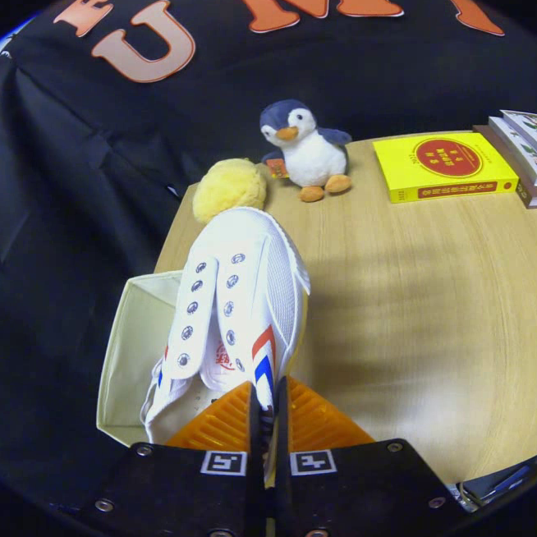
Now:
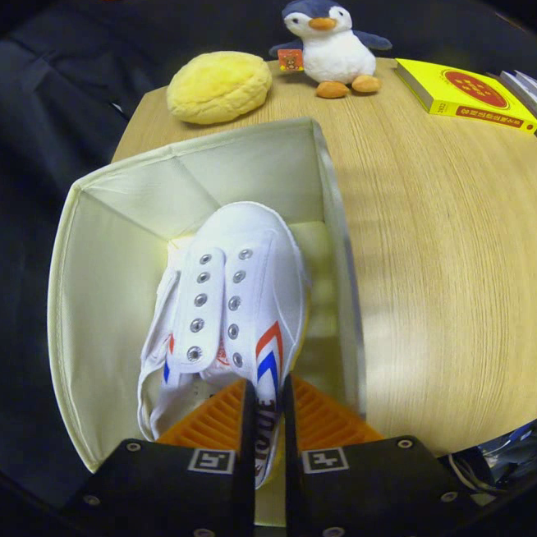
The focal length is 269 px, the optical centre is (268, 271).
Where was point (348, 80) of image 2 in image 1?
[322, 182]
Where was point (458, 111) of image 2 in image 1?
[419, 194]
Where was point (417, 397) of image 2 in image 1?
hidden
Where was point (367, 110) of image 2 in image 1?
[337, 210]
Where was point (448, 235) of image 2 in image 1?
[376, 318]
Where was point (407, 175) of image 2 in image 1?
[352, 269]
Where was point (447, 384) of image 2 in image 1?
hidden
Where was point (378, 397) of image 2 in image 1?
hidden
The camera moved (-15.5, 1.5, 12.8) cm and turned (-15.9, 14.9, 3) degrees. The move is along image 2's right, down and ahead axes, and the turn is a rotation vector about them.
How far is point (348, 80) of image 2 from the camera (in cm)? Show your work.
Same point in image 1: (322, 182)
Lens distortion: too large to triangulate
Estimated depth ≈ 30.0 cm
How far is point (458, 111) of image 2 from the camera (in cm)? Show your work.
Same point in image 1: (419, 194)
Lens distortion: too large to triangulate
Estimated depth ≈ 26.8 cm
